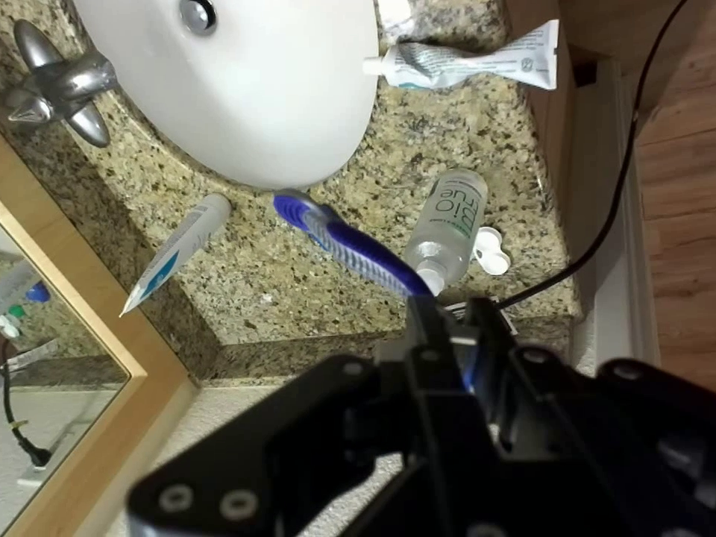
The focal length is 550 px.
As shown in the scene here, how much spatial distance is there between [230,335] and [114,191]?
27.8cm

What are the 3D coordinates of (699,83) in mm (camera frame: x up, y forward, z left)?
(423, 1252, -780)

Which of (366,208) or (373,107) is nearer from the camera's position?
(373,107)

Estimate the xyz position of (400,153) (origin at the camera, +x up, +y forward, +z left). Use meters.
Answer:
(0.122, 0.579, -0.044)

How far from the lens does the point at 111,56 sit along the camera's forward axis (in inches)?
26.54

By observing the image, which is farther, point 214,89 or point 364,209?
point 214,89

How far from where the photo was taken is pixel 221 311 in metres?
0.841

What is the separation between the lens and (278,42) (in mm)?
620

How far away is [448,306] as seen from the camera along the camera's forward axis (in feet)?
2.222

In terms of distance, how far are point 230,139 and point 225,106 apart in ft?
0.267

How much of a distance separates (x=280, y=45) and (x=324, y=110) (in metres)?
0.094

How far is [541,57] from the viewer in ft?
1.457

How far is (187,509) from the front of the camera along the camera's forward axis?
0.263 feet

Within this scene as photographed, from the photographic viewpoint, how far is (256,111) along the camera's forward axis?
27.52 inches

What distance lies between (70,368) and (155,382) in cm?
39.7

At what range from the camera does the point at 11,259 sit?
962 mm

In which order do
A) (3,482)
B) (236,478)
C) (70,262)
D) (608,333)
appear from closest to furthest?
(236,478) < (608,333) < (70,262) < (3,482)
